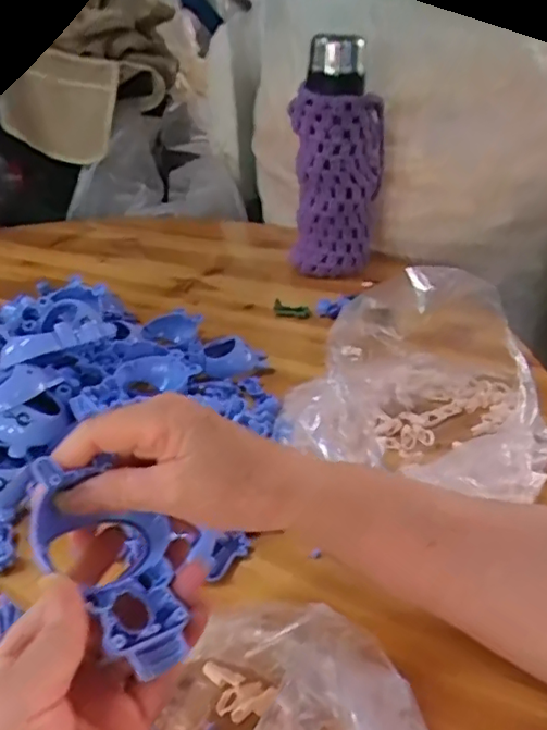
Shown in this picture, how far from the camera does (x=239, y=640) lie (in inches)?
13.34

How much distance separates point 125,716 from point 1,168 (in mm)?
1335

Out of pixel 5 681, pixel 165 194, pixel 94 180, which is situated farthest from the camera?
pixel 165 194

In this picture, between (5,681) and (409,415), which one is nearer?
(5,681)

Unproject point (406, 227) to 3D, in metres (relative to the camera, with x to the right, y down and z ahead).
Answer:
(0.177, -0.183, 0.852)

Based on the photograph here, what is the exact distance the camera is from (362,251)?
0.784 m

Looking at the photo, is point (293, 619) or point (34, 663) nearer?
point (34, 663)

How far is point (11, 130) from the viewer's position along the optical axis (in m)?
1.126

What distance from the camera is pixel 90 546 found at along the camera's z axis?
11.95 inches

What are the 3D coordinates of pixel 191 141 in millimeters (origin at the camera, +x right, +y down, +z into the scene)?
(-217, -592, 1694)

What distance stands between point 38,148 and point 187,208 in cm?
28.7

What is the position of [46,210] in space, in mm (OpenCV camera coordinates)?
(-499, -339, 1393)

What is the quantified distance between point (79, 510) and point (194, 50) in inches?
104.81

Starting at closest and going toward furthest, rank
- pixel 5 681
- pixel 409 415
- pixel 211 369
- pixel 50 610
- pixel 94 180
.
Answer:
pixel 5 681
pixel 50 610
pixel 409 415
pixel 211 369
pixel 94 180

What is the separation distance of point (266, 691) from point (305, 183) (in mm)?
570

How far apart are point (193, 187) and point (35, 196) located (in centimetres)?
40.0

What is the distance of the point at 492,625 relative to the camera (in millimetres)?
302

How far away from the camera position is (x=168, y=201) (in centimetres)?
129.2

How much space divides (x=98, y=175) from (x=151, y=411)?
95.9cm

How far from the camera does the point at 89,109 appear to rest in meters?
1.101

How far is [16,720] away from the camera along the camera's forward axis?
20.8 centimetres

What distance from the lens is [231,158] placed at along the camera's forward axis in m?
1.346

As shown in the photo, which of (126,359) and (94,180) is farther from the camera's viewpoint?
(94,180)
